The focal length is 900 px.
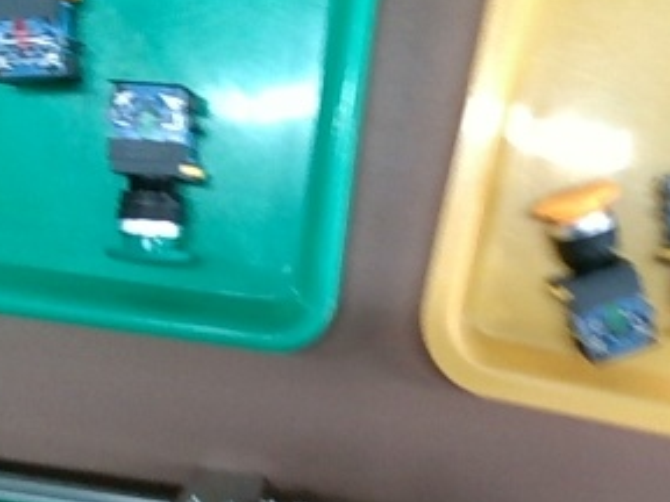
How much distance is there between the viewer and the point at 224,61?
17.16 inches

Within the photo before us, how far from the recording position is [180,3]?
43.6cm

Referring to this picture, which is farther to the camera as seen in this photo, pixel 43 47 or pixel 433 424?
pixel 433 424

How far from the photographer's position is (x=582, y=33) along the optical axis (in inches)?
16.62

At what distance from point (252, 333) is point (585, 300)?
0.153 metres

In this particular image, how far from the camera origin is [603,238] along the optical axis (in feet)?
1.309

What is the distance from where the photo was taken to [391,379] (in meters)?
0.439

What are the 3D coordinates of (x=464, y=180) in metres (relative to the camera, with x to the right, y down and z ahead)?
(0.058, -0.031, 0.403)

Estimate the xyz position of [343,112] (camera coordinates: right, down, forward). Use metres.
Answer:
(0.004, -0.060, 0.413)

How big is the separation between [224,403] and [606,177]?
0.215 m

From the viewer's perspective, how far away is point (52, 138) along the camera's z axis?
444 millimetres

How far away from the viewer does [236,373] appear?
1.457 feet

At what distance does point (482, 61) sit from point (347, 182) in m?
0.079

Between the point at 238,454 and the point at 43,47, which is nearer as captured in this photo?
the point at 43,47

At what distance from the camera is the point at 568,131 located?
425mm

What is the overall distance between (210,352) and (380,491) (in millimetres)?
109

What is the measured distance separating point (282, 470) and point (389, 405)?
6.3 centimetres

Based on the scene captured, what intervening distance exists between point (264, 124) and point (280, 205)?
0.038 meters

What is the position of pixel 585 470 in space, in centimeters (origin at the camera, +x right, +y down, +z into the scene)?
(12.6, 11.0, 43.6)

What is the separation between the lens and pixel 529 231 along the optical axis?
0.429 m
